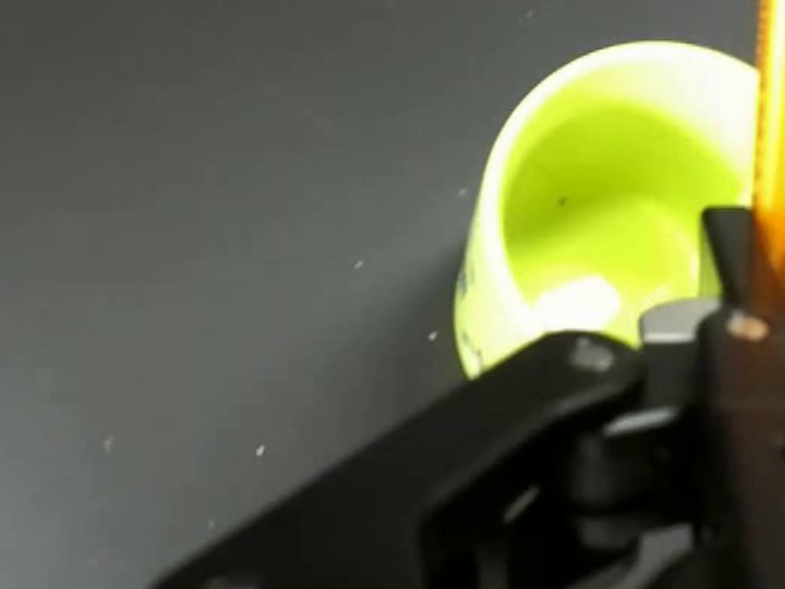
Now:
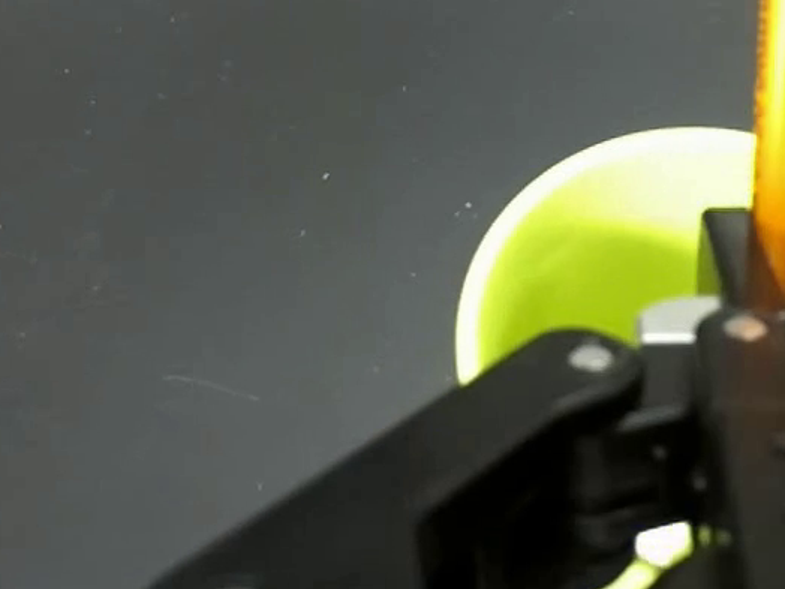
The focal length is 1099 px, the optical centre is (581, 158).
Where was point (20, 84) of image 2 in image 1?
out of view
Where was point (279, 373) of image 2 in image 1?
[346, 109]
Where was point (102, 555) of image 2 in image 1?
[190, 207]
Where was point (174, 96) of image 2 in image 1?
out of view
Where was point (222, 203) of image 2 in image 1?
out of view
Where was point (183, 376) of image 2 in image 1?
[273, 90]
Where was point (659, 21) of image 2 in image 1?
out of view
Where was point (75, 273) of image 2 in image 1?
out of view
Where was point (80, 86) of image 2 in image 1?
out of view
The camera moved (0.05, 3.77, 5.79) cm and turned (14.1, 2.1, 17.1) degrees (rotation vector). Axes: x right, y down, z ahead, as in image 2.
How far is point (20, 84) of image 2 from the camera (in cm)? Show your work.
Match in image 1: out of view, so can't triangulate
Depth: about 32.5 cm
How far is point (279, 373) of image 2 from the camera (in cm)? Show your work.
Match in image 1: (346, 109)
Lens distortion: small
With the camera's turn undone = (346, 109) rotated by (-14.1, -2.1, -17.1) degrees = (334, 460)
Parallax in y = 460 - 373 = 87 px
Pixels from centre = 460 - 158 = 302 px
Depth = (focal length * move down - pixels from centre * move ahead) / parallax = (1099 * 3.77 - 302 * 5.79) / 87 = (4143.23 - 1748.58) / 87 = 2394.65 / 87 = 27.5 cm
